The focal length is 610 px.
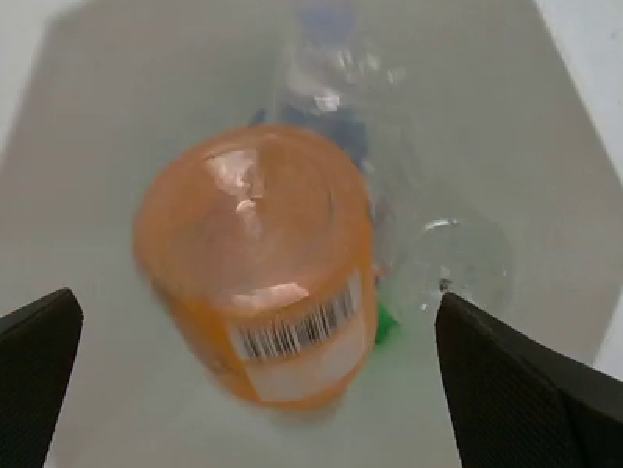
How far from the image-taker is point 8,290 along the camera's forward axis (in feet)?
0.809

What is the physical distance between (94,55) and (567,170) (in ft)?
1.179

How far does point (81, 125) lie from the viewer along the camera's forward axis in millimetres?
249

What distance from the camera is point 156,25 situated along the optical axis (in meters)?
0.231

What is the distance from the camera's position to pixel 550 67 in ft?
1.521

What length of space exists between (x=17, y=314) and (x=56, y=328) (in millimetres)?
13

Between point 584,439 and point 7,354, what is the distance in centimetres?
9.6

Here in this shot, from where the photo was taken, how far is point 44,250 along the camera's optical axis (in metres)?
0.263

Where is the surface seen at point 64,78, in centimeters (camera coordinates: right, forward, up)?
(-9.5, 23.0, 6.0)

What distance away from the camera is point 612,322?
0.460m

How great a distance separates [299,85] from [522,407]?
7.92 inches

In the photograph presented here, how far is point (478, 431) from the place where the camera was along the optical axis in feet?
0.392

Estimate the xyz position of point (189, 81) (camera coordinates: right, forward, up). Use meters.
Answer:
(-0.052, 0.260, 0.065)

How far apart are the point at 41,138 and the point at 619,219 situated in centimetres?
40.1

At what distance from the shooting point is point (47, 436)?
0.129 m

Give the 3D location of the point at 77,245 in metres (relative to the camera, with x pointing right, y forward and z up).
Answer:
(-0.109, 0.279, -0.005)

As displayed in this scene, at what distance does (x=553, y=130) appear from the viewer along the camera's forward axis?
1.520 ft
